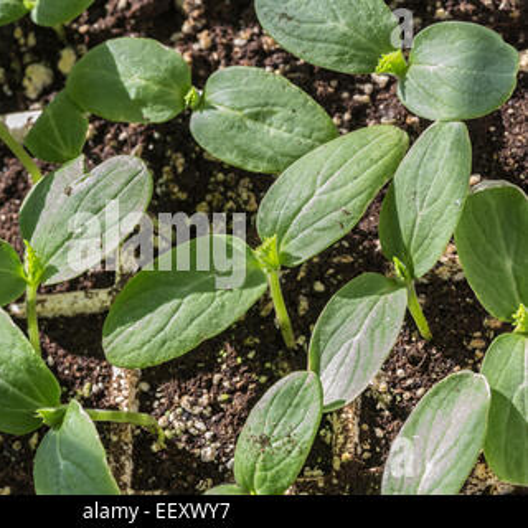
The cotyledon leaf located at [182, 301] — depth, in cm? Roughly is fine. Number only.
28
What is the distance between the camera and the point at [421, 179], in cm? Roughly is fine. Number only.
28
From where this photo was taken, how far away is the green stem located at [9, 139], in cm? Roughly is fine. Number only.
32
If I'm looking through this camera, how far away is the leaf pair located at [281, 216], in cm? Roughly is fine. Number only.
29
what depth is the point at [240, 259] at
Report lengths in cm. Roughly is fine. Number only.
29
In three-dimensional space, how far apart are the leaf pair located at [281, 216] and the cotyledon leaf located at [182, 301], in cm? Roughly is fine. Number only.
3
